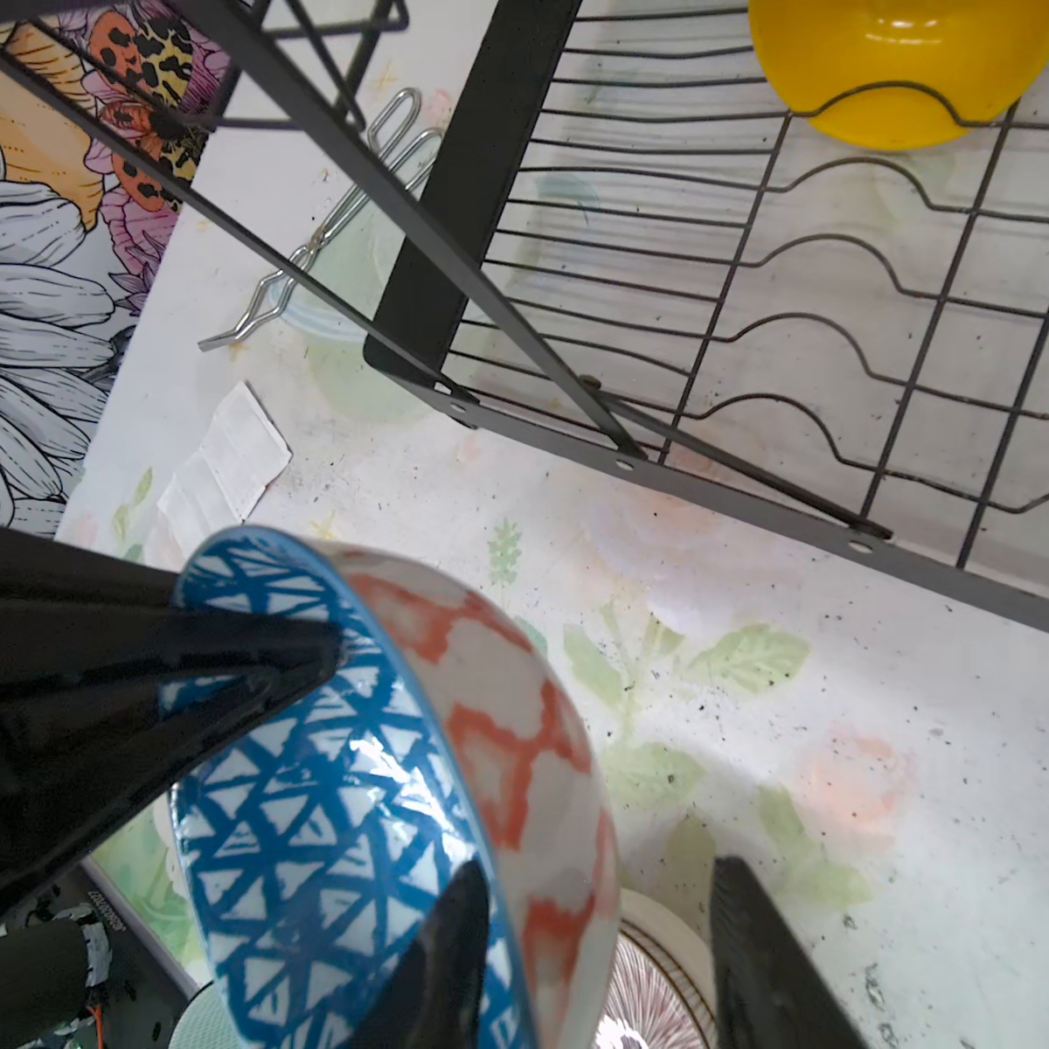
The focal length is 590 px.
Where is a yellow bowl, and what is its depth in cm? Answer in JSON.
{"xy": [904, 62], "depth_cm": 24.8}
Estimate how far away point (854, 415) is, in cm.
25.8
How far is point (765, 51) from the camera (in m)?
0.248
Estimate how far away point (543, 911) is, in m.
0.082
